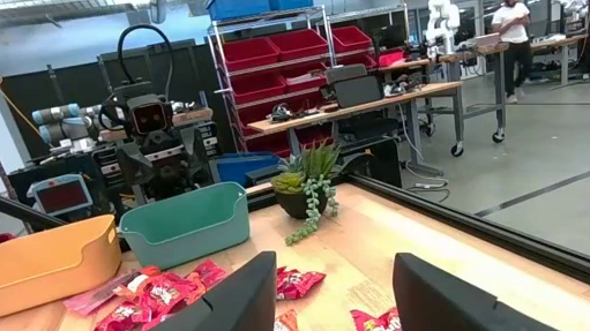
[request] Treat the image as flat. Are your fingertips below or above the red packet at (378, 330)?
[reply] Above
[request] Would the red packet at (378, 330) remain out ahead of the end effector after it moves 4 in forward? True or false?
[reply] True
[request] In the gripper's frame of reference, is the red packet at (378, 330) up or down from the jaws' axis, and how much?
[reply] Down 6.8 in
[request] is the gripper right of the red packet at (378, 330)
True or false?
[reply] False
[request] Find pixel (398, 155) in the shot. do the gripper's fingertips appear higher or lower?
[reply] Lower
